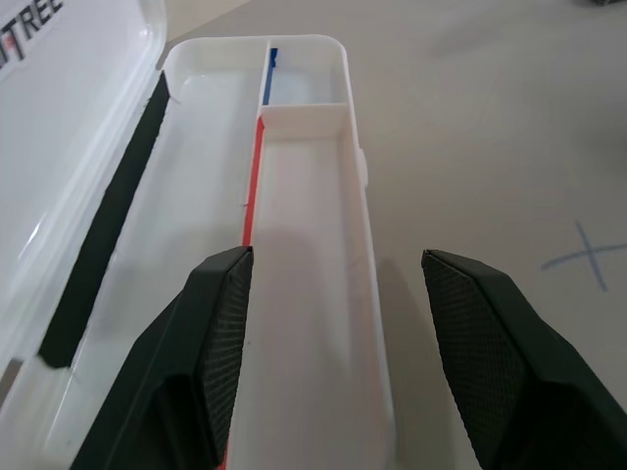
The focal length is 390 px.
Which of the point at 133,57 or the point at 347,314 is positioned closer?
the point at 347,314

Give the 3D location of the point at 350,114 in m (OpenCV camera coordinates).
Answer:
(0.014, -0.045, 0.143)

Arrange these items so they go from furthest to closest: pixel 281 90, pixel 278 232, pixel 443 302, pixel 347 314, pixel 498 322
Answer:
1. pixel 281 90
2. pixel 278 232
3. pixel 347 314
4. pixel 443 302
5. pixel 498 322

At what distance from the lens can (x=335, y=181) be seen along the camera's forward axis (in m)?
0.139

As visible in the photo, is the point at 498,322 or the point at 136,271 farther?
the point at 136,271

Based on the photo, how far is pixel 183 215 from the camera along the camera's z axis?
0.450 ft

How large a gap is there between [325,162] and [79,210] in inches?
3.32

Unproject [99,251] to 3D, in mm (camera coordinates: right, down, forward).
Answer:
(-69, 5, 124)

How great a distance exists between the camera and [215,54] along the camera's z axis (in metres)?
0.174

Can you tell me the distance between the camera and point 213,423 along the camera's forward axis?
0.210 ft

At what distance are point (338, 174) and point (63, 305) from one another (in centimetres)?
9.6

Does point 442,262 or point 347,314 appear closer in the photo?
point 442,262

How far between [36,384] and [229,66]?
0.482ft

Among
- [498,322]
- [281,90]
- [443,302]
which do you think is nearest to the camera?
[498,322]

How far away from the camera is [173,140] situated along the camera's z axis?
0.488ft

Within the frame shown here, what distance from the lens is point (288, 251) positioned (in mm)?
130

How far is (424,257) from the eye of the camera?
0.335ft

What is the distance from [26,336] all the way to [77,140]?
0.058 m

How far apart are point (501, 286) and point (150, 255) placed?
10.6 cm

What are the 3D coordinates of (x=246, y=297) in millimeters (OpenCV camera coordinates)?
(-16, 14, 91)

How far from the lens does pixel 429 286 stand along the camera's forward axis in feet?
0.326

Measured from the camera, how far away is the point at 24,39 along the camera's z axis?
9.8cm
